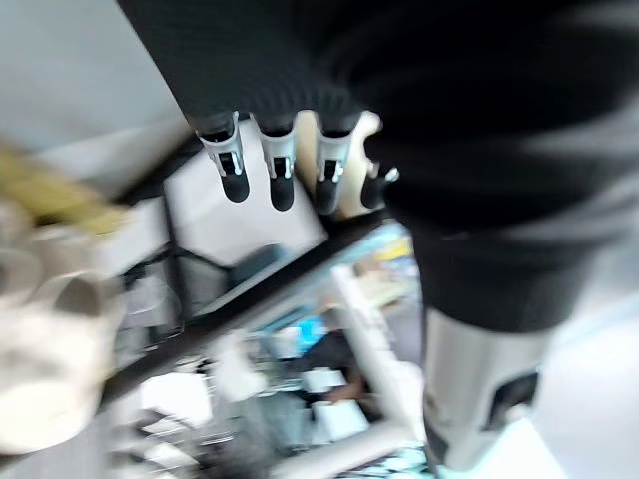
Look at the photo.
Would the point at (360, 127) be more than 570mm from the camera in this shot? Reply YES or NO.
NO

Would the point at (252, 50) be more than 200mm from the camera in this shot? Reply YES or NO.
NO

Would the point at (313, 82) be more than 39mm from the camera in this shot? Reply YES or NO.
YES

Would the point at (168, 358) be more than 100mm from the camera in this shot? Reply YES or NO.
YES

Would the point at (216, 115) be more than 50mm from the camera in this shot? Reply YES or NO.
YES

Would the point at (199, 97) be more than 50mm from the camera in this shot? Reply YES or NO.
YES

